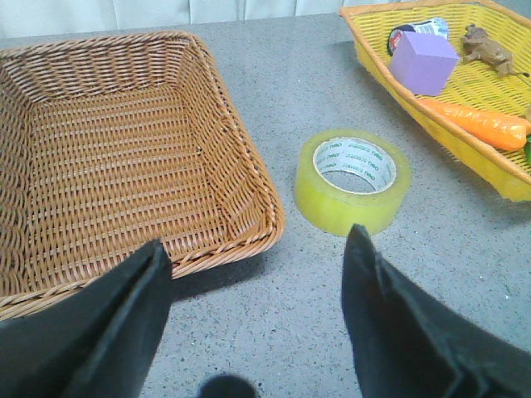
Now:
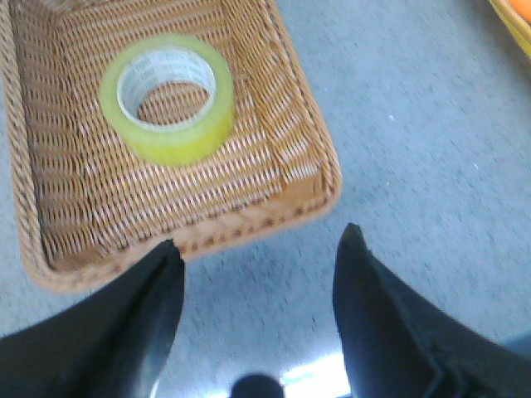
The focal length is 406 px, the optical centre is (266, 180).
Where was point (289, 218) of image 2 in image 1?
[230, 250]
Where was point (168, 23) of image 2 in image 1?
[134, 113]
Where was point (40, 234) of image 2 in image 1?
out of view
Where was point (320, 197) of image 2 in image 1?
[263, 233]
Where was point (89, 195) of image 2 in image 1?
[25, 248]
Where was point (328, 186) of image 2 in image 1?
[272, 222]
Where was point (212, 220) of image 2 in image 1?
hidden
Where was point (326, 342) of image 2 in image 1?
out of view
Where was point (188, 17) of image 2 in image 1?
[153, 110]
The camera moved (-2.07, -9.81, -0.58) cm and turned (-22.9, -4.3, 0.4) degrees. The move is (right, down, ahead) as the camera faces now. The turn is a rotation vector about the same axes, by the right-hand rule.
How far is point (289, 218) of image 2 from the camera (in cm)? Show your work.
Same point in image 1: (230, 250)
Lens distortion: small
Corrected for the turn = (230, 250) rotated by (22.9, 4.3, -0.4) degrees = (261, 86)
Disparity in y = 86 − 218 = -132 px
Pixels from centre = 86 − 180 = -94 px
Depth = (focal length × move down − pixels from centre × move ahead) / disparity = (406 × (-9.81) − (-94) × (-0.58)) / (-132) = (-3982.86 − 54.52) / (-132) = -4037.38 / (-132) = 30.6 cm
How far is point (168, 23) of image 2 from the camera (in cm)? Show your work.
Same point in image 1: (134, 113)
Lens distortion: small
Corrected for the turn = (134, 113) rotated by (22.9, 4.3, -0.4) degrees = (148, -71)
Disparity in y = -71 − 23 = -94 px
Pixels from centre = -71 − 180 = -251 px
Depth = (focal length × move down − pixels from centre × move ahead) / disparity = (406 × (-9.81) − (-251) × (-0.58)) / (-94) = (-3982.86 − 145.58) / (-94) = -4128.44 / (-94) = 43.9 cm
